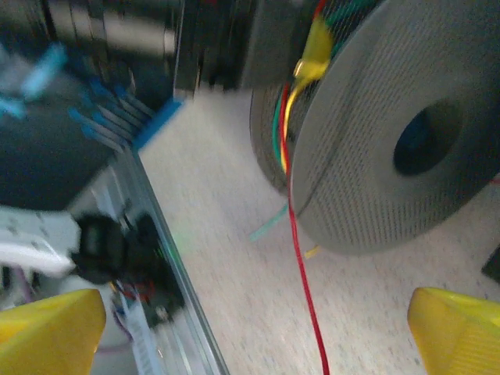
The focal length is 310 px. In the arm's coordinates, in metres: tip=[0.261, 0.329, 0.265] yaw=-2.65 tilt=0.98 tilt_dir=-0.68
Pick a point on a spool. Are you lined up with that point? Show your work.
Spool: at (391, 132)
Spot straight below the gripper: (387, 316)
Gap right in the picture ≈ 0.044 m
Gap up in the picture ≈ 0.093 m
Picture right, in the arm's axes = (cos(yaw), sin(yaw)) = (cos(-2.65), sin(-2.65)) = (-0.882, -0.472)
Picture up, in the arm's axes = (-sin(yaw), cos(yaw)) = (0.472, -0.882)
Move = gap right × picture right + gap up × picture up = 0.044 × (-0.882, -0.472) + 0.093 × (0.472, -0.882) = (0.005, -0.103) m
New position = tip + move = (0.261, 0.329) + (0.005, -0.103) = (0.266, 0.226) m
Distance to move = √(0.005² + (-0.103)²) = 0.103 m
Lined up (within 0.02 m)? 0.103 ≥ 0.02, so no
